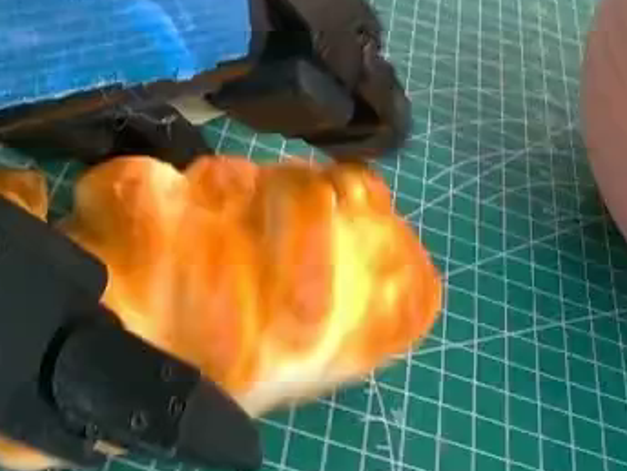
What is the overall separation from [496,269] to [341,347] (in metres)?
0.098

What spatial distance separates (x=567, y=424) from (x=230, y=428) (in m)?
0.125

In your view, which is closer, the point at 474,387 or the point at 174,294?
the point at 174,294

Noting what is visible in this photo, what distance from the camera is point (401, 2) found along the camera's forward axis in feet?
0.977

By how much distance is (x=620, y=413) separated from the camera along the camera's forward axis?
0.211 metres

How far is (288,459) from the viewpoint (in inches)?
6.71

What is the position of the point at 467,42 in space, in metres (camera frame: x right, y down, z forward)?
(0.063, -0.079, 0.296)

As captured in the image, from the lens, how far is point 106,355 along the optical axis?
0.303ft

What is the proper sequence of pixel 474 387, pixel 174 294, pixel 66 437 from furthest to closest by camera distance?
pixel 474 387 > pixel 174 294 > pixel 66 437

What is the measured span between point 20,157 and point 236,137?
2.60 inches

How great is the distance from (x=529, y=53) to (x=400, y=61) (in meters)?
0.067

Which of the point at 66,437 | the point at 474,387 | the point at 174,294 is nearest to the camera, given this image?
the point at 66,437

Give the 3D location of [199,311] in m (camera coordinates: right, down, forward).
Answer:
(-0.021, 0.014, 0.133)

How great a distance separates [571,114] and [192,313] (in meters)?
0.210

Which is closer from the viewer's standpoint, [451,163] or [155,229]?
[155,229]

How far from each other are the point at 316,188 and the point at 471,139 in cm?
12.8

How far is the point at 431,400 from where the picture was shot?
7.59 inches

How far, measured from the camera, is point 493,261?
0.751ft

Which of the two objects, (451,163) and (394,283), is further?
(451,163)

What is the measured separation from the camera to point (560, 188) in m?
0.260

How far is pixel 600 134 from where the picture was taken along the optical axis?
0.731 ft

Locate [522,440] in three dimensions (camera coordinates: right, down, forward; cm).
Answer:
(5.5, 5.4, 19.5)

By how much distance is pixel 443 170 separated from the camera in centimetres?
24.6
